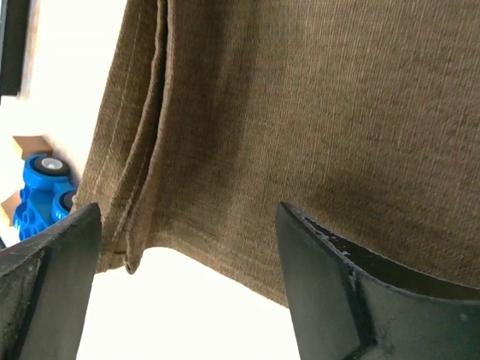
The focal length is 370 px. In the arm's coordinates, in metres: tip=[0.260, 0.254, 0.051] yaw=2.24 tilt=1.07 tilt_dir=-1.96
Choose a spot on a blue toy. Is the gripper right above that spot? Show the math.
Blue toy: at (48, 192)
Spot straight below the gripper: (237, 204)
Offset right in the picture ≈ -0.154 m
Offset up in the picture ≈ -0.003 m
Picture right, in the arm's axes = (cos(yaw), sin(yaw)) = (cos(2.24), sin(2.24)) = (-0.620, 0.784)
Picture up, in the arm's axes = (-sin(yaw), cos(yaw)) = (-0.784, -0.620)
Move = offset right * picture right + offset up * picture up = -0.154 * (-0.620, 0.784) + (-0.003) * (-0.784, -0.620) = (0.098, -0.119) m
New position = tip + move = (0.260, 0.254) + (0.098, -0.119) = (0.358, 0.135) m
Distance to move = sqrt(0.098^2 + (-0.119)^2) = 0.154 m
Lined up (within 0.02 m)? 0.154 >= 0.02, so no
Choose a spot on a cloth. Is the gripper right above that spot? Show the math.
Cloth: at (335, 82)
Spot straight below the gripper: (237, 204)
Offset right in the picture ≈ 0.047 m
Offset up in the picture ≈ 0.051 m
Picture right, in the arm's axes = (cos(yaw), sin(yaw)) = (cos(2.24), sin(2.24)) = (-0.620, 0.784)
Picture up, in the arm's axes = (-sin(yaw), cos(yaw)) = (-0.784, -0.620)
Move = offset right * picture right + offset up * picture up = 0.047 * (-0.620, 0.784) + 0.051 * (-0.784, -0.620) = (-0.069, 0.005) m
New position = tip + move = (0.260, 0.254) + (-0.069, 0.005) = (0.191, 0.259) m
Distance to move = sqrt((-0.069)^2 + 0.005^2) = 0.069 m
Lined up (within 0.02 m)? 0.069 >= 0.02, so no
